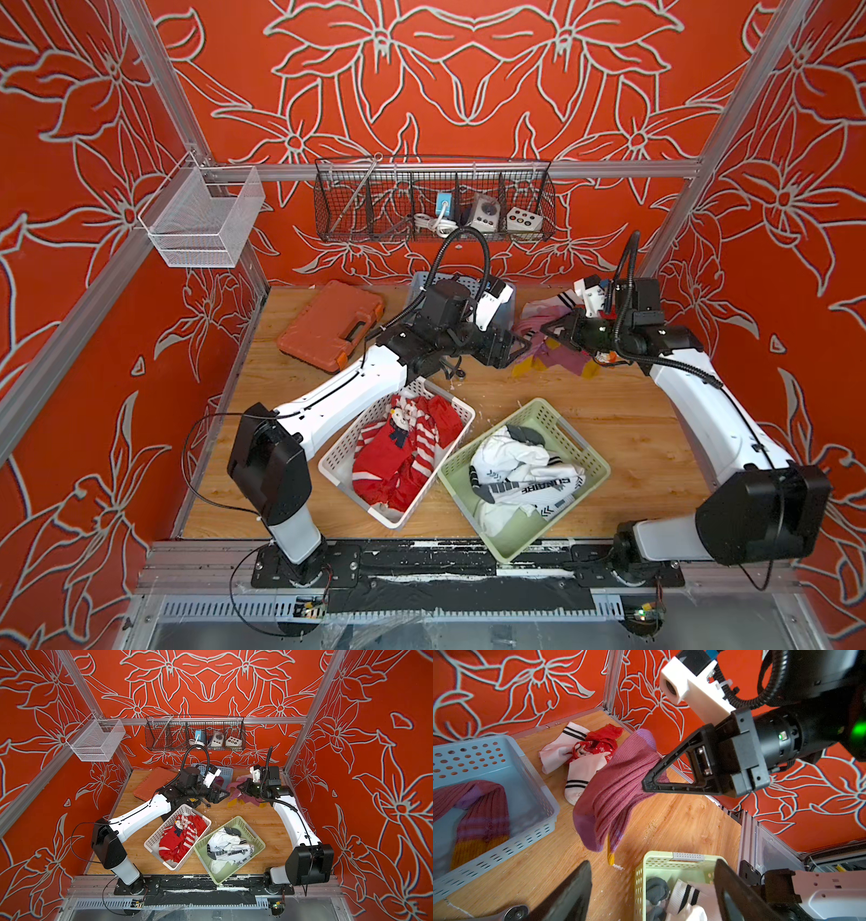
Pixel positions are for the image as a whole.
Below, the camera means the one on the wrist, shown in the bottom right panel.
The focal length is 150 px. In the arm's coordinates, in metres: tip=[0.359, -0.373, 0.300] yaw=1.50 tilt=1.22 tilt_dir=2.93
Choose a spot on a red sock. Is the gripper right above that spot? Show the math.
Red sock: pixel (601, 741)
Going straight down, the gripper lands at: (599, 904)
Error right in the image ~ -0.084 m
Error up in the image ~ 0.372 m
Image right, in the arm's axes = (cos(yaw), sin(yaw)) = (cos(1.50), sin(1.50)) = (0.071, 0.997)
Image up, in the arm's axes = (-sin(yaw), cos(yaw)) = (-0.997, 0.071)
Move = error right * image right + error up * image up = -0.084 * (0.071, 0.997) + 0.372 * (-0.997, 0.071) = (-0.377, -0.057) m
Goal = tip + move = (0.359, -0.373) + (-0.377, -0.057) = (-0.018, -0.430) m
Distance to move = sqrt((-0.377)**2 + (-0.057)**2) = 0.381 m
Lined up (within 0.02 m)? 0.381 >= 0.02, so no
